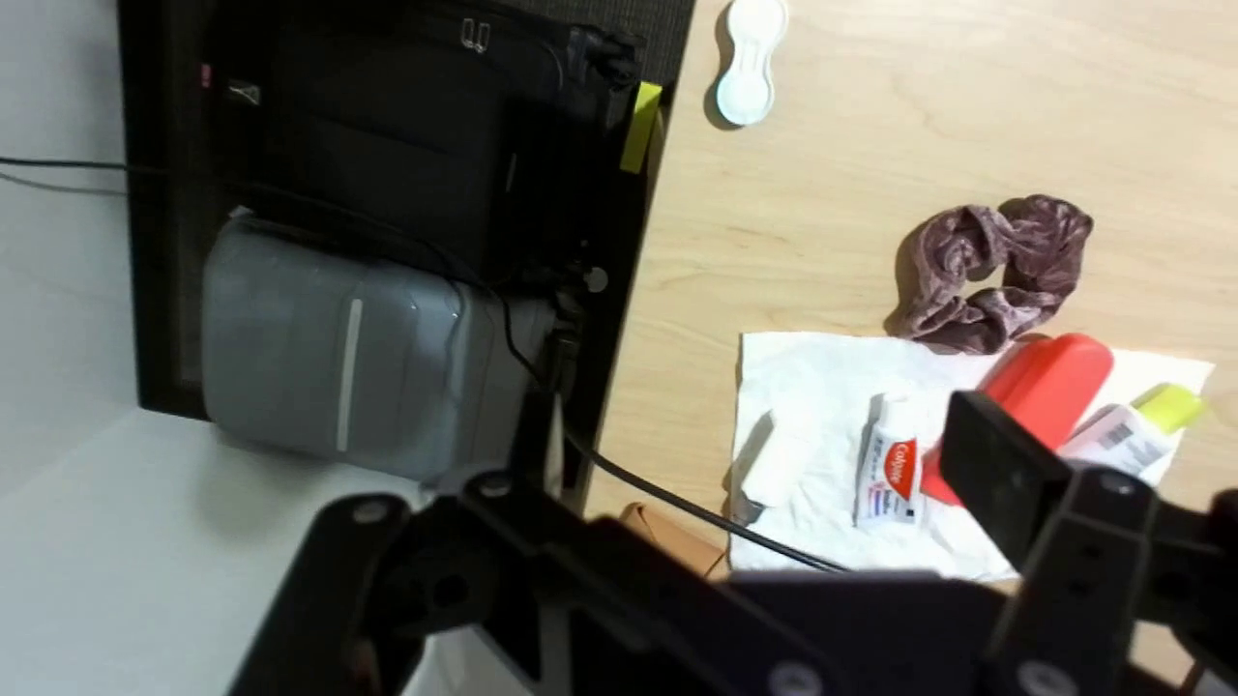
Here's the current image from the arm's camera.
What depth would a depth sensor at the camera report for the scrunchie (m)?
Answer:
It's 0.37 metres away.
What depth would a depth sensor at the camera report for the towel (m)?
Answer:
It's 0.43 metres away.
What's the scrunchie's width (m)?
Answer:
That'd be about 0.09 metres.
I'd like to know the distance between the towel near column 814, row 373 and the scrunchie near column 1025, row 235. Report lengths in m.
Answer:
My estimate is 0.13 metres.
